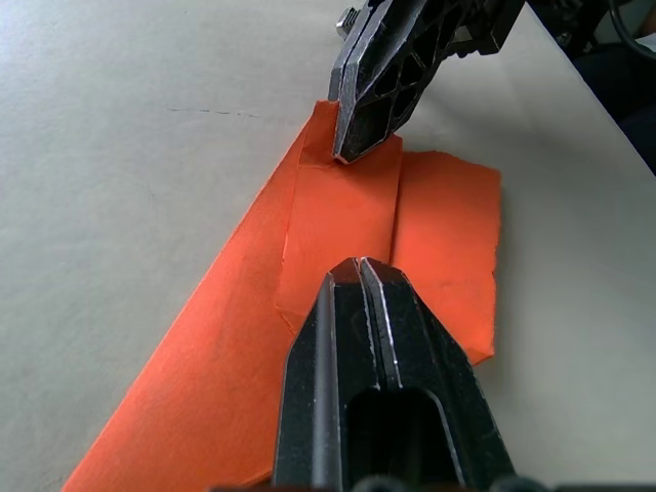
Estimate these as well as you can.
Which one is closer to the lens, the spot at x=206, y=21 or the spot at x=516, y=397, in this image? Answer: The spot at x=516, y=397
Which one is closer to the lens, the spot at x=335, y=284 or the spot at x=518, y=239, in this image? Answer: The spot at x=335, y=284
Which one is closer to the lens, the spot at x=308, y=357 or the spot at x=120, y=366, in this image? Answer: The spot at x=308, y=357
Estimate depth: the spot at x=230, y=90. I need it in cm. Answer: 16.5 cm
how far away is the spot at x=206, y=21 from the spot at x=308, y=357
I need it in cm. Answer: 19.1 cm
